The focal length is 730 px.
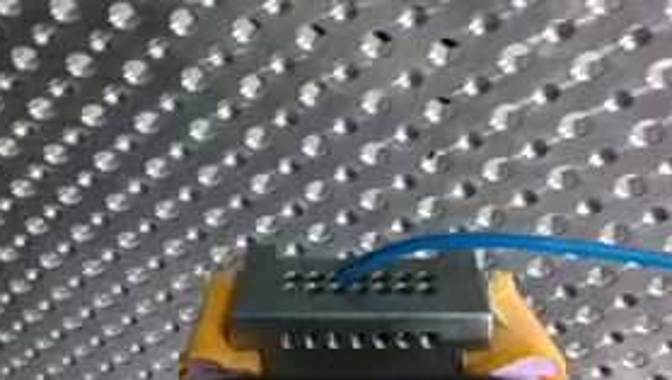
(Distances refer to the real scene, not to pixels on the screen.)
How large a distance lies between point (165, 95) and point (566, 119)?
0.129 metres

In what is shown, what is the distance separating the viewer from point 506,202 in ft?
0.785

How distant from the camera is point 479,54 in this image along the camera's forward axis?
0.209m

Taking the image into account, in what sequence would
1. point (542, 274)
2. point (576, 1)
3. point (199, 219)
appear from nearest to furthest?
point (576, 1)
point (542, 274)
point (199, 219)

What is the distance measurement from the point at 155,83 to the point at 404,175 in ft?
0.289

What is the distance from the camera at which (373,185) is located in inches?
9.77

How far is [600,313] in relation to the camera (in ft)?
0.857

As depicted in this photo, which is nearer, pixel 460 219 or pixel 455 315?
pixel 455 315

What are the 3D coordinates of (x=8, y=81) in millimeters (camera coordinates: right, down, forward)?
(-115, -38, 259)

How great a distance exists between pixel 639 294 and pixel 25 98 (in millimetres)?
225

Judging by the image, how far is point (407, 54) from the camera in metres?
0.214

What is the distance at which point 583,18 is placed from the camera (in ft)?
0.642

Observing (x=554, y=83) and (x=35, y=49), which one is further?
(x=35, y=49)

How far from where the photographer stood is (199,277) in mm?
299

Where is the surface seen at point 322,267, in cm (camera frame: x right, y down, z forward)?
(-0.2, 1.3, 12.6)

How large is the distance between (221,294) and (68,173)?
0.173 metres

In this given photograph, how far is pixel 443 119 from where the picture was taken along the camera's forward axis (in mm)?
225

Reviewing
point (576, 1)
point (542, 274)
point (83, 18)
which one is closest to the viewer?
point (576, 1)

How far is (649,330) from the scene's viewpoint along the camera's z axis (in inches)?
10.28

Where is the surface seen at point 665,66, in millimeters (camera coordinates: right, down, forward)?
(90, -34, 198)

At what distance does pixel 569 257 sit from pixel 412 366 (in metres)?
0.148

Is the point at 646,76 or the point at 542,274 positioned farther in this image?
the point at 542,274

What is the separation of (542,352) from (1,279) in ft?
0.931
